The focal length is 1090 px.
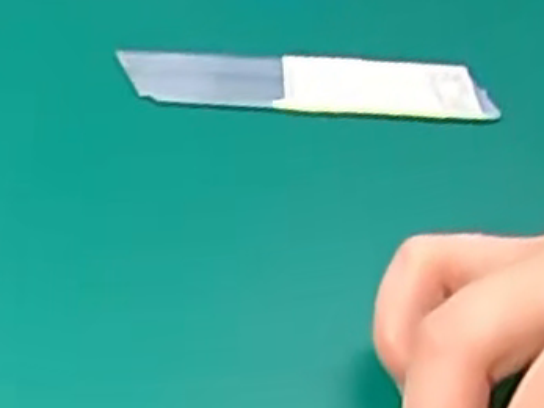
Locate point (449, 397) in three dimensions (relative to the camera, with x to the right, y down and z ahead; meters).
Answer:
(0.032, 0.035, 0.211)

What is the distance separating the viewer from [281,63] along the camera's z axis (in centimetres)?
30.0

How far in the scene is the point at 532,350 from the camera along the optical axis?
0.213 m

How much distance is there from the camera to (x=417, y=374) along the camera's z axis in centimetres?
21.3

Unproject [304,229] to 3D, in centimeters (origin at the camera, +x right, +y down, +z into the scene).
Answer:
(1.6, 1.3, 58.3)

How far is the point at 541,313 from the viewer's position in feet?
0.696

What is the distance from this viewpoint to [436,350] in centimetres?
21.1

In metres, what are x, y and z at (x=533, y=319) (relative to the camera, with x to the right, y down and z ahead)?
(0.048, 0.021, 0.212)

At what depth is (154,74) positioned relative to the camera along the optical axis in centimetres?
29.7

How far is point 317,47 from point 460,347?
33.5cm

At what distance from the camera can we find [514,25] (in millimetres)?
581

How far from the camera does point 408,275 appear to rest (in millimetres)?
234

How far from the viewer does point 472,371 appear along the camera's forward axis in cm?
21.1
